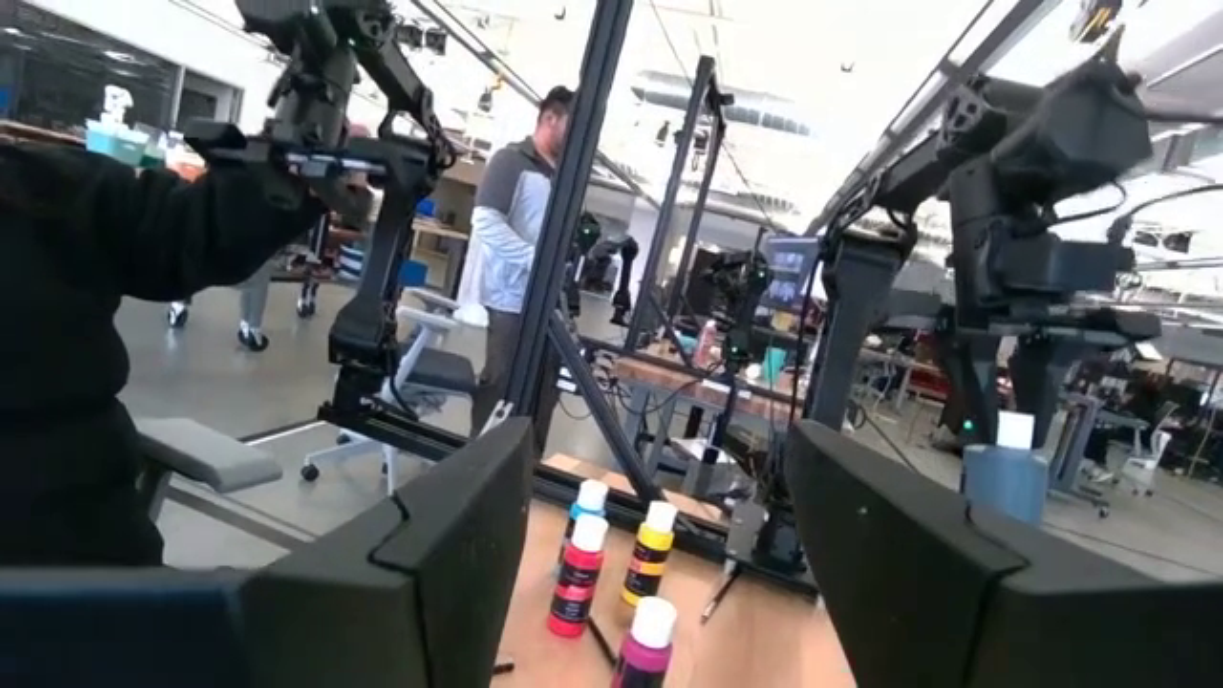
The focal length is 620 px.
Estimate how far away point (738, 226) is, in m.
5.097
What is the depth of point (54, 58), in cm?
416.8
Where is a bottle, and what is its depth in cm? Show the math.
Pixel: (656, 534)
Endpoints: (637, 602), (665, 501)
Apparent size = √((665 − 637)² + (602 − 501)²) = 105 px
Real size ≈ 10.0 cm
Depth = focal length × real size ÷ apparent size = 620 × 10.0 ÷ 105 = 59.0 cm
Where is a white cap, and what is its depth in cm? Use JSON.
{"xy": [656, 614], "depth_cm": 40.7}
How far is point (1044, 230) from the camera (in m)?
0.403
